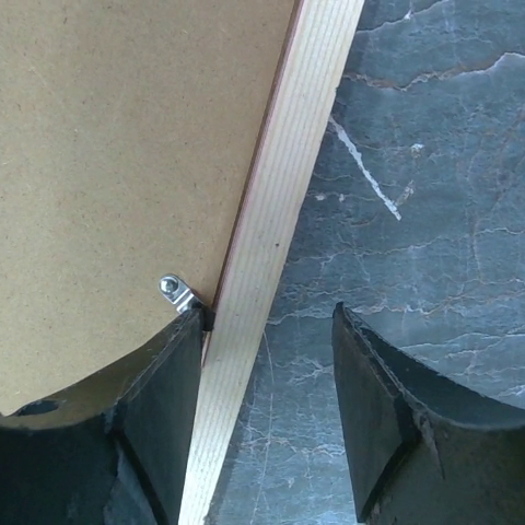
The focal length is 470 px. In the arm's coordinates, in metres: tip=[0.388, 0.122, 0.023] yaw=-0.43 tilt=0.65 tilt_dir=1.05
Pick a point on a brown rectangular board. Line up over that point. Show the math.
Brown rectangular board: at (323, 26)
Spot straight below the gripper: (264, 306)
Gap right in the picture ≈ 0.018 m
Gap up in the picture ≈ 0.086 m
Picture right, in the arm's axes = (cos(yaw), sin(yaw)) = (cos(-0.43), sin(-0.43)) = (0.909, -0.417)
Picture up, in the arm's axes = (-sin(yaw), cos(yaw)) = (0.417, 0.909)
Move = gap right × picture right + gap up × picture up = 0.018 × (0.909, -0.417) + 0.086 × (0.417, 0.909) = (0.052, 0.071) m
Target = tip + move = (0.388, 0.122) + (0.052, 0.071) = (0.440, 0.193) m
Distance to move = √(0.052² + 0.071²) = 0.088 m
Lined up before the move (within 0.02 m)? 0.088 ≥ 0.02, so no
